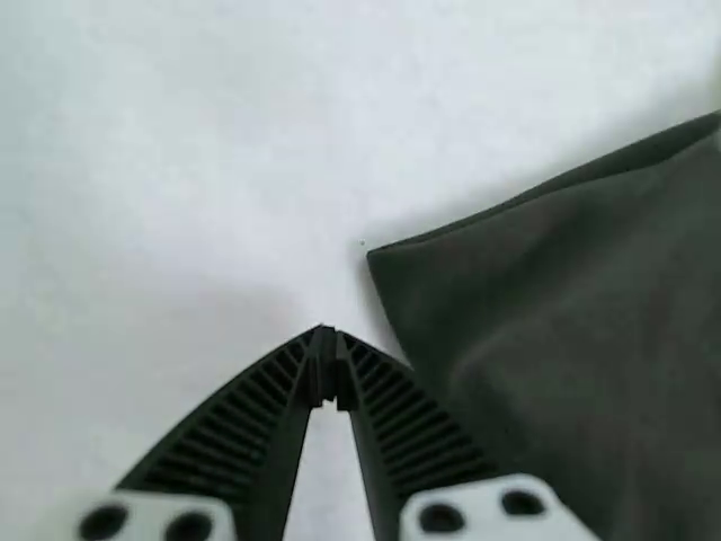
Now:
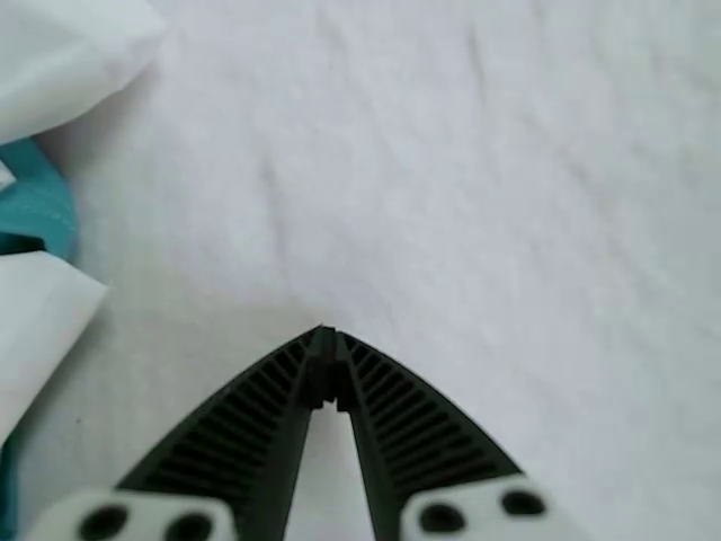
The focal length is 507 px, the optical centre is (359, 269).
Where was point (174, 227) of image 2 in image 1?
out of view
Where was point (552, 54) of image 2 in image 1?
out of view
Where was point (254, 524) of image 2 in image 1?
on the gripper
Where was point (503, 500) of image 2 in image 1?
on the gripper
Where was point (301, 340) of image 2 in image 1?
on the gripper
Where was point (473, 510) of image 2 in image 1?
on the gripper
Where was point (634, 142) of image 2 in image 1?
out of view
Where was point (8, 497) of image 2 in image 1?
out of view
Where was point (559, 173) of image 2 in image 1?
out of view
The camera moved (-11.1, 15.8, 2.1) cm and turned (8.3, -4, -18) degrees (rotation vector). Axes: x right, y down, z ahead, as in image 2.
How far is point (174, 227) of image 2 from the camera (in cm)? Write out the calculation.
Same point in image 1: out of view, so can't triangulate
Depth by eye ≈ 14.3 cm
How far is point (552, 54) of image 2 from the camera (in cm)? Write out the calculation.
Same point in image 1: out of view, so can't triangulate
Depth by eye ≈ 13.2 cm
